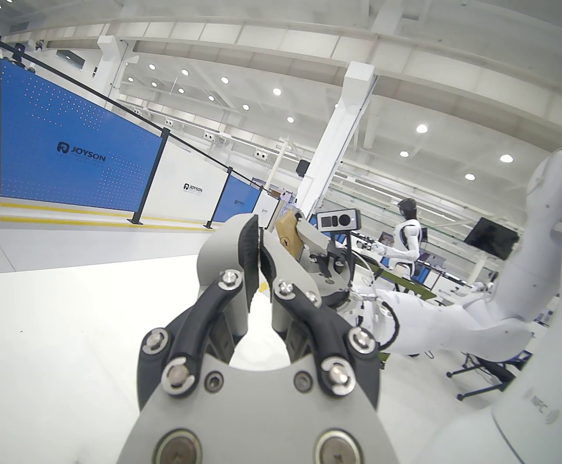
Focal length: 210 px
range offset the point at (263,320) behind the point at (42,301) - 10.0 inches.
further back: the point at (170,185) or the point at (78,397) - The point at (170,185).
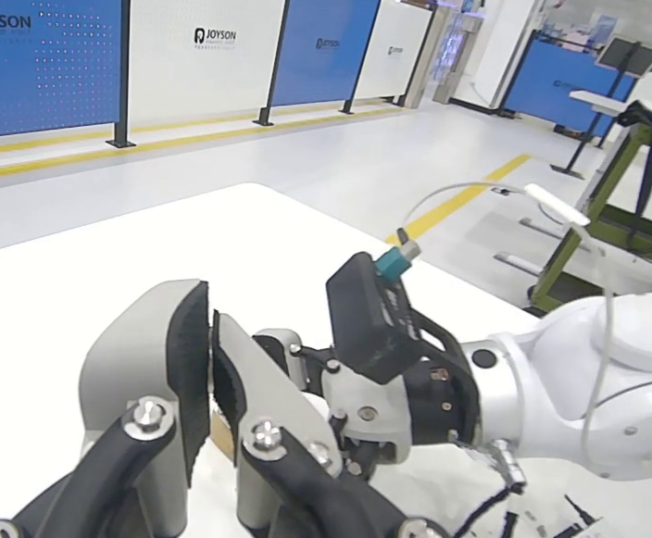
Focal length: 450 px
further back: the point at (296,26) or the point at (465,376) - The point at (296,26).
